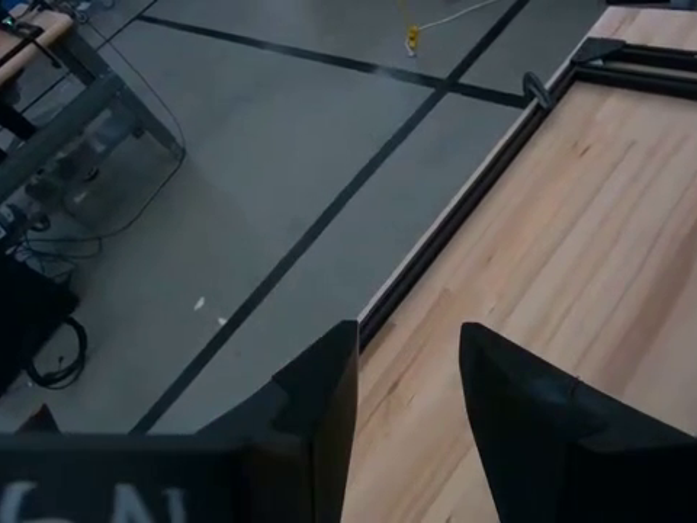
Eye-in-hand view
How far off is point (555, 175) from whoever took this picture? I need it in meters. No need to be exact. 0.7 m
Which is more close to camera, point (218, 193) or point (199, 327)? Point (199, 327)
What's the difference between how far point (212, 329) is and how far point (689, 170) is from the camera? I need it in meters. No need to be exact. 1.4 m
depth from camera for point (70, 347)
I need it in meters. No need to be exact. 2.3 m
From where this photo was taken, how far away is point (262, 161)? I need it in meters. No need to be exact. 2.5 m
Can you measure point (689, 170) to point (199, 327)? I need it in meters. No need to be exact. 1.8 m
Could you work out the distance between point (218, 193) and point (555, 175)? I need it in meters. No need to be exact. 2.1 m
